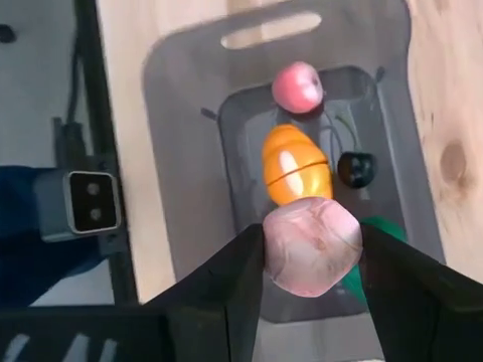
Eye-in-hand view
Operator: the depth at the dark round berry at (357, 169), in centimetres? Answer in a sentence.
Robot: Along the camera's viewing axis, the dark round berry at (357, 169) is 20.8 centimetres out.
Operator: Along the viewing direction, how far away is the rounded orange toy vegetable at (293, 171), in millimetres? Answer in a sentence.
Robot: The camera sees the rounded orange toy vegetable at (293, 171) at a depth of 204 millimetres.
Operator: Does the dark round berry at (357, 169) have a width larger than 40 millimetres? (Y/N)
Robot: N
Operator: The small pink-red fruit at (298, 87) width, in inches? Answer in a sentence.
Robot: From the image, the width of the small pink-red fruit at (298, 87) is estimated at 1.3 inches.
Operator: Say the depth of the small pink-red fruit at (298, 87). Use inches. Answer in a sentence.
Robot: The distance between the lens and the small pink-red fruit at (298, 87) is 8.2 inches.
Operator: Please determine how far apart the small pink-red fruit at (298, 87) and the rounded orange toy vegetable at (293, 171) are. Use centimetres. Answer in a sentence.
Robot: Between the small pink-red fruit at (298, 87) and the rounded orange toy vegetable at (293, 171), the distance is 5.4 centimetres.
